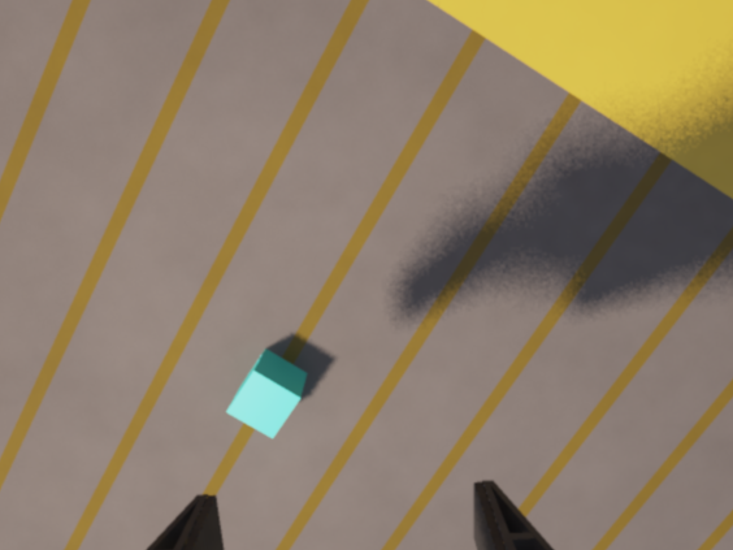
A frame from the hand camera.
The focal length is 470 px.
- distance between the cube located at column 268, row 393 and the spot at column 367, row 243 (inches): 3
- the spot at column 99, row 506 camera distance (inches): 9
- farther of the cube located at column 268, row 393 and the spot at column 173, row 497: spot at column 173, row 497
- the spot at column 87, row 91 camera depth (inches): 7
- depth of the spot at column 189, row 350 (inches): 9
- point-to-point distance the spot at column 173, row 497–the spot at column 0, row 112 (inches): 7
